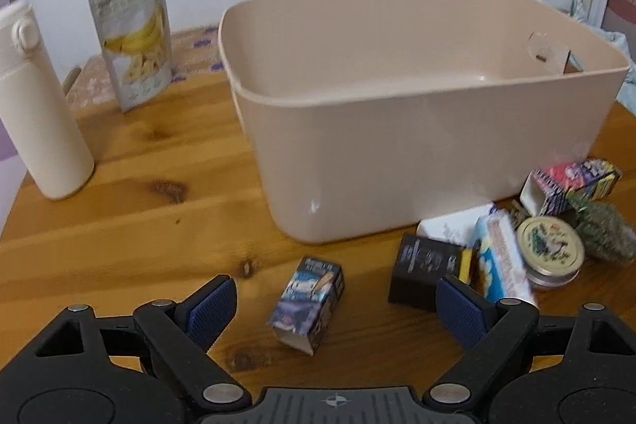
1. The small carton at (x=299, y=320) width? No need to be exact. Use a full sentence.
The real-world width of the small carton at (x=299, y=320) is close to 0.03 metres.
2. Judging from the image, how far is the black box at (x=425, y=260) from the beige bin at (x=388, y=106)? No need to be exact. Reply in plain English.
Straight-line distance, the black box at (x=425, y=260) to the beige bin at (x=388, y=106): 0.09 metres.
